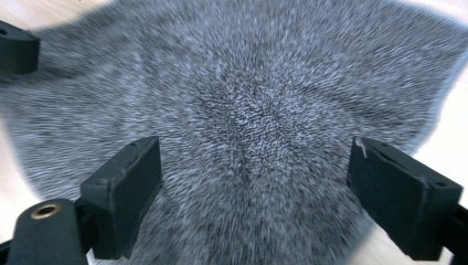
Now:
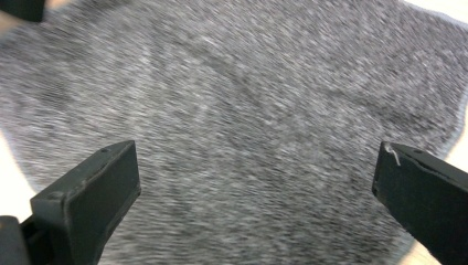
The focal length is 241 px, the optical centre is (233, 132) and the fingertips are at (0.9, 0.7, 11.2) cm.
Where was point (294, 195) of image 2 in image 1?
[262, 192]
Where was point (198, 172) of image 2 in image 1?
[185, 171]
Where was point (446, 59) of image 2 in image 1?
[426, 54]
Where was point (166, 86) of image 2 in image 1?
[159, 93]
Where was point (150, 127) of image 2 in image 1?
[144, 132]
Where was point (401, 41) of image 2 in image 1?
[380, 37]
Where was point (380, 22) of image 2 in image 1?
[360, 19]
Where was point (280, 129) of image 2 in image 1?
[253, 130]
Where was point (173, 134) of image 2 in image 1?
[164, 137]
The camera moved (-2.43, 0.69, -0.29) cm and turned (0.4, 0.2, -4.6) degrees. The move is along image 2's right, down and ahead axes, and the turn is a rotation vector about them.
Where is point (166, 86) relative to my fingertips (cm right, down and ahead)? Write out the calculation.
Same point in image 1: (159, 93)
Lens distortion: small
Without the rotation = (159, 93) rotated by (-0.4, -0.2, 4.6) degrees = (161, 89)
Shift in x = 161 − 166 = -5 px, too small to triangulate
Depth ≈ 16.7 cm
Right of the camera = (x − centre x) × depth / focal length = (166 − 233) × 16.7 / 241 = -4.6 cm
Down from the camera = (y − centre y) × depth / focal length = (86 − 132) × 16.7 / 241 = -3.2 cm
From the fingertips = (right, down, depth) − fingertips = (-4.6, -3.2, 16.7) − (0.9, 0.7, 11.2) = (-5.5, -3.9, 5.5) cm
Is that point where the fingertips would close? no
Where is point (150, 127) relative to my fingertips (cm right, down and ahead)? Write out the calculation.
Same point in image 1: (144, 132)
Lens distortion: small
Without the rotation = (144, 132) rotated by (-0.4, -0.2, 4.6) degrees = (143, 127)
Shift in x = 143 − 150 = -7 px, too small to triangulate
Depth ≈ 15.2 cm
Right of the camera = (x − centre x) × depth / focal length = (150 − 233) × 15.2 / 241 = -5.2 cm
Down from the camera = (y − centre y) × depth / focal length = (127 − 132) × 15.2 / 241 = -0.3 cm
From the fingertips = (right, down, depth) − fingertips = (-5.2, -0.3, 15.2) − (0.9, 0.7, 11.2) = (-6.1, -1.0, 4.0) cm
Is that point where the fingertips would close? no
